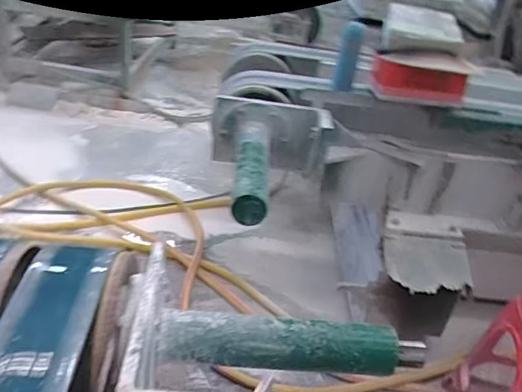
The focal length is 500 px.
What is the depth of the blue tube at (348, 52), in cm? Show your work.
Edges: (356, 21), (339, 91)
True span ≈ 20.9 cm
Span in the image = √((356 − 339)² + (91 − 21)²) = 72 px
Distance from the camera = focal length × true span ÷ span in the image = 500 × 20.9 ÷ 72 = 145.1 cm
